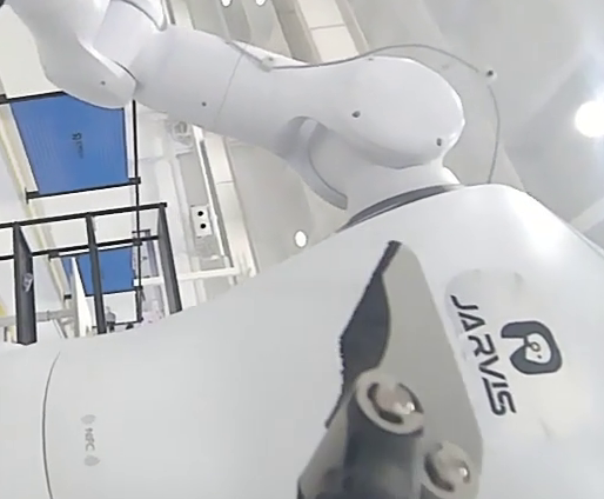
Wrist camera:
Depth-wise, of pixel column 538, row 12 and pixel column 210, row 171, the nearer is pixel column 538, row 12.
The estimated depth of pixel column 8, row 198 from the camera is 3.93 metres.
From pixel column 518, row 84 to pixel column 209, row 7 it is 3.01 metres.
